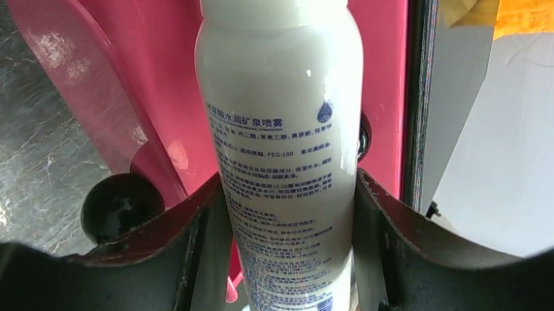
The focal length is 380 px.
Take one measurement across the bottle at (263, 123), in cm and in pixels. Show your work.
Physical size ≈ 4.1 cm
Opposite edges: (209, 123), (359, 123)
Size in the image = 359 - 209 = 150 px
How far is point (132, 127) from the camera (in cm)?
12.9
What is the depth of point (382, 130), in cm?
16.6
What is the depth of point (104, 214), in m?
0.135
